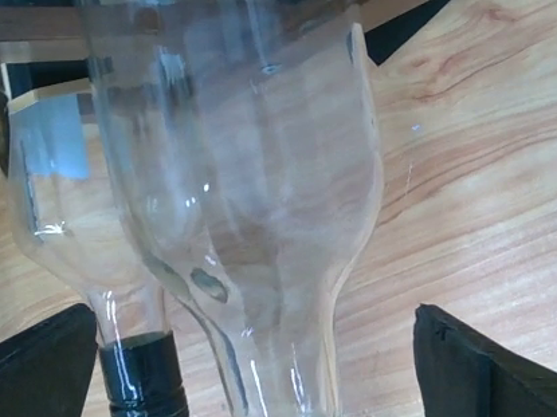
### Give the depth of the black-capped bottle located at (x=142, y=394) relative to the camera. A rough figure will do.
About 209mm.

### Give the depth of pixel (x=383, y=94) relative to the camera. A rough figure will do.
About 267mm.

### Give the depth of pixel (x=117, y=392) relative to the camera. A rough figure will do.
About 211mm.

